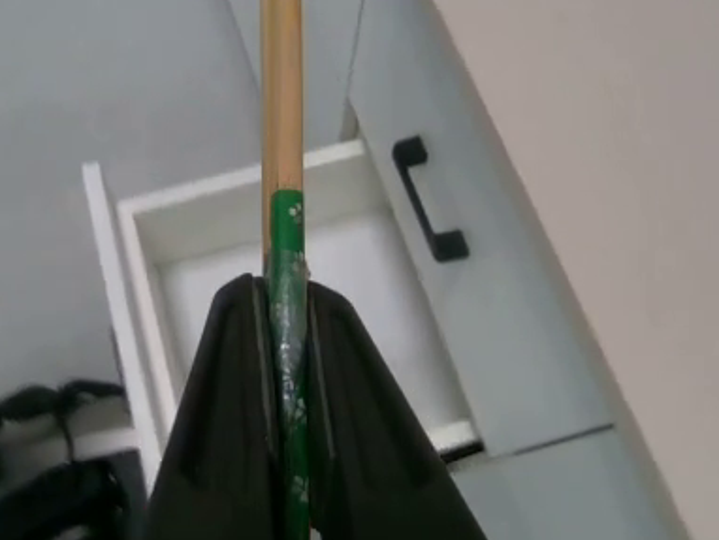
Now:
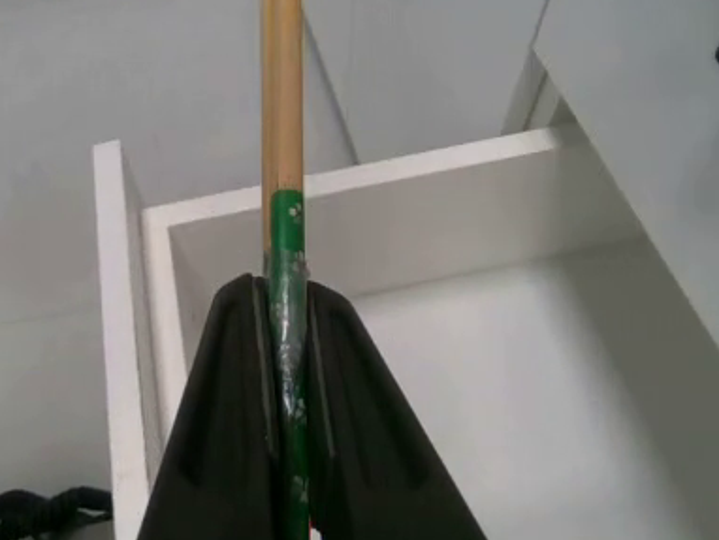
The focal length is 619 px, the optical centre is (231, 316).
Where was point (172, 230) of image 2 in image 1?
[136, 216]
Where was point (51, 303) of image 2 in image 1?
[23, 232]
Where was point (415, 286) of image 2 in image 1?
hidden
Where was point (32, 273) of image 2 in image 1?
[3, 207]
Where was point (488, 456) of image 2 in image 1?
hidden
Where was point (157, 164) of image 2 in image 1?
[98, 102]
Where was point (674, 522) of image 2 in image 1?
[441, 366]
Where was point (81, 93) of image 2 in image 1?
[20, 32]
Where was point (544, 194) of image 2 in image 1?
[363, 178]
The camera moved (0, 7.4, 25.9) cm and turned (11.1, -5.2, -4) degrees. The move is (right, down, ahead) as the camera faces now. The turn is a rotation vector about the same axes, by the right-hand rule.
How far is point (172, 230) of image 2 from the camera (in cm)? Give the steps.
Match in image 1: (136, 216)
Lens distortion: small
Corrected for the turn = (136, 216) rotated by (-11.1, 5.2, 4) degrees = (197, 333)
Parallax in y = 333 - 230 = 103 px
Pixels from centre = 333 - 316 = 17 px
Depth = (focal length * move down - pixels from centre * move ahead) / parallax = (619 * 7.4 - 17 * 25.9) / 103 = (4580.6 - 440.3) / 103 = 4140.3 / 103 = 40.2 cm
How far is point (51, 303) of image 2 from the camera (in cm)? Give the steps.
Match in image 1: (23, 232)
Lens distortion: small
Corrected for the turn = (23, 232) rotated by (-11.1, 5.2, 4) degrees = (88, 341)
Parallax in y = 341 - 303 = 38 px
Pixels from centre = 341 - 316 = 25 px
Depth = (focal length * move down - pixels from centre * move ahead) / parallax = (619 * 7.4 - 25 * 25.9) / 38 = (4580.6 - 647.5) / 38 = 3933.1 / 38 = 103.5 cm
